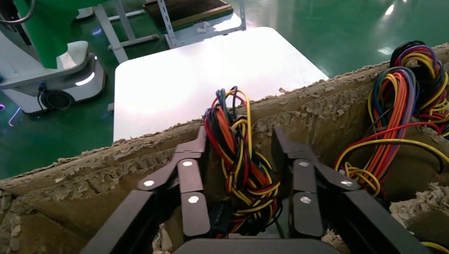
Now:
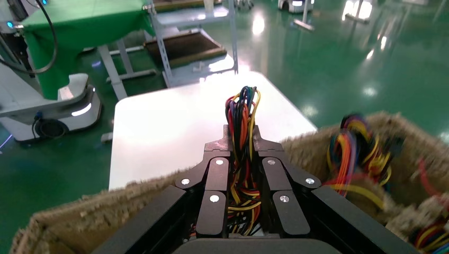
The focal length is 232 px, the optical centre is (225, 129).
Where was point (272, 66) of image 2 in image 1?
[282, 25]
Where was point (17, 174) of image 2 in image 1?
[30, 146]
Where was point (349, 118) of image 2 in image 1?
[405, 49]
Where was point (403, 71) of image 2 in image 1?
[430, 24]
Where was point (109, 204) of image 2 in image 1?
[93, 167]
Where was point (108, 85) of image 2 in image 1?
[110, 53]
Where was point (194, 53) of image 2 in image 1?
[198, 13]
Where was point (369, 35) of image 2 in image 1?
out of view
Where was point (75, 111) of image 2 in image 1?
[79, 81]
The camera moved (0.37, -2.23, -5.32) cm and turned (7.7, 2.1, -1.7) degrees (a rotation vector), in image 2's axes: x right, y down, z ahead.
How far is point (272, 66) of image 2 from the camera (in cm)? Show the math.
Same point in image 1: (282, 25)
Lens distortion: small
With the camera's turn undone = (282, 25) rotated by (-7.7, -2.1, 1.7) degrees = (273, 63)
Shift in y = 63 - 66 = -3 px, too small to triangulate
Depth ≈ 240.0 cm
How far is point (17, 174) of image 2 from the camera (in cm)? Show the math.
Same point in image 1: (30, 146)
Lens distortion: small
With the camera's turn undone = (30, 146) rotated by (-7.7, -2.1, 1.7) degrees = (10, 173)
Shift in x = 10 - 17 = -7 px, too small to triangulate
Depth ≈ 149.5 cm
